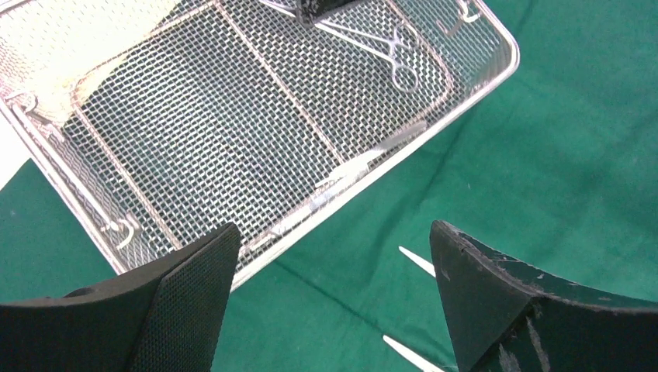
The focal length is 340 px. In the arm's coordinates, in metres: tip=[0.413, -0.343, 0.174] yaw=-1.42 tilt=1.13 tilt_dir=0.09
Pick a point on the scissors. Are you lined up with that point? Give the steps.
Scissors: at (393, 43)
Spot straight below the gripper: (314, 251)
Offset right in the image ≈ 0.077 m
Offset up in the image ≈ 0.210 m
Image right, in the arm's axes = (cos(yaw), sin(yaw)) = (cos(-1.42), sin(-1.42)) = (0.150, -0.989)
Image up, in the arm's axes = (-sin(yaw), cos(yaw)) = (0.989, 0.150)
Move = offset right × image right + offset up × image up = 0.077 × (0.150, -0.989) + 0.210 × (0.989, 0.150) = (0.219, -0.045) m
Goal = tip + move = (0.413, -0.343) + (0.219, -0.045) = (0.632, -0.388) m
Distance to move = √(0.219² + (-0.045)²) = 0.224 m
Lined up (within 0.02 m)? 0.224 ≥ 0.02, so no
